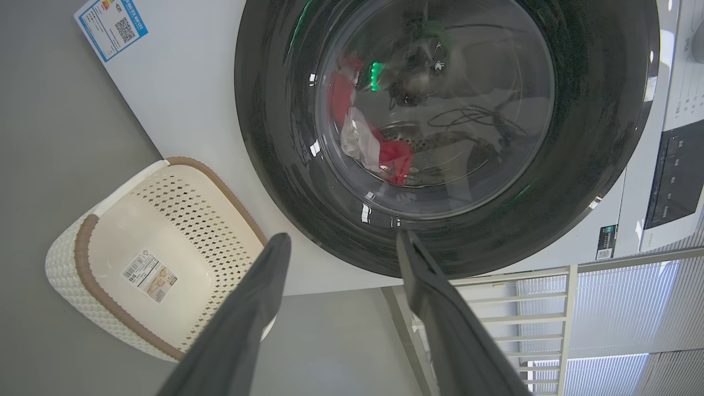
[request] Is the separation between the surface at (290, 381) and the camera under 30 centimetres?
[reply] no
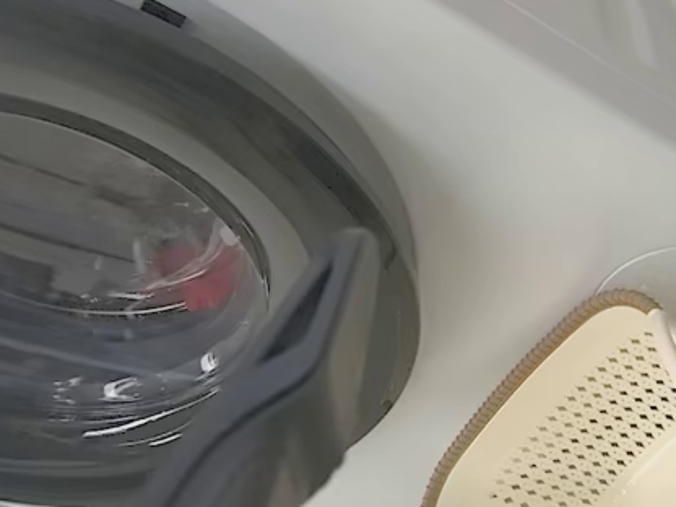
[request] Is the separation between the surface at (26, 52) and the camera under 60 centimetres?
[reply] yes
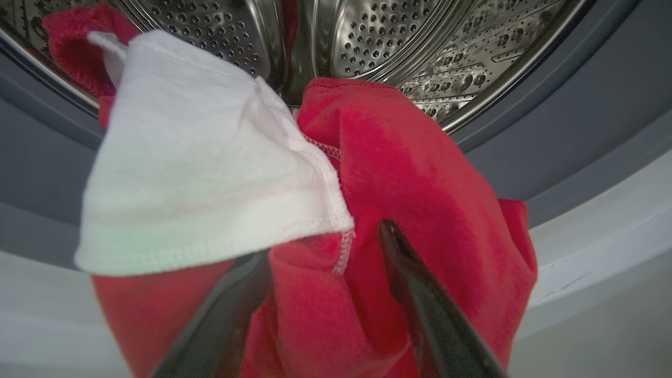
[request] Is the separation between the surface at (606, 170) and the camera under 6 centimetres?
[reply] no
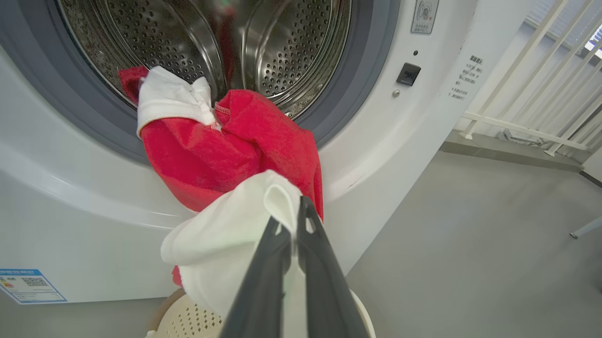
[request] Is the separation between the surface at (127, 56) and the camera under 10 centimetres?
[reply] no
